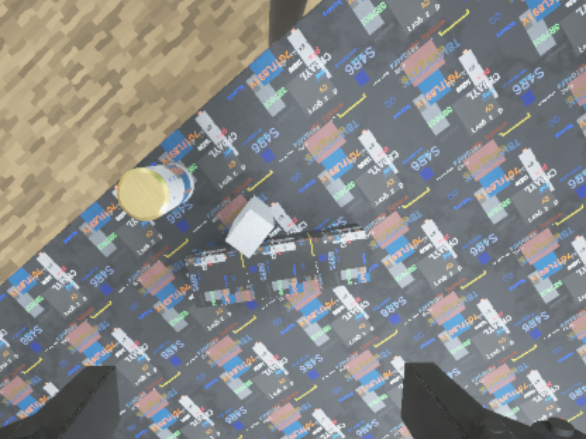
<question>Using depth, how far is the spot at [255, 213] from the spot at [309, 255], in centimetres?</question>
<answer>12.0cm</answer>
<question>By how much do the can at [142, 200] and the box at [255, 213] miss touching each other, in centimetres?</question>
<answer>6.7cm</answer>
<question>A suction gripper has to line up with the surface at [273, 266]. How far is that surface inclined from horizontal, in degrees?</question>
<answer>0°</answer>
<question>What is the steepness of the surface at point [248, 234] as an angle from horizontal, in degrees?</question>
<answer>0°</answer>
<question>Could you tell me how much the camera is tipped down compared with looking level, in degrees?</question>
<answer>79°</answer>
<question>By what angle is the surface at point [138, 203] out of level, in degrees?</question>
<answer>0°</answer>
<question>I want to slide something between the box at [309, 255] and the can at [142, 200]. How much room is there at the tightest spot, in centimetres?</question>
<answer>6.8cm</answer>
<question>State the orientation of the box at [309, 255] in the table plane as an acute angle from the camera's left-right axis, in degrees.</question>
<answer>9°</answer>
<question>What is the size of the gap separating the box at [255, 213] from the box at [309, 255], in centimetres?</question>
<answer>0.9cm</answer>
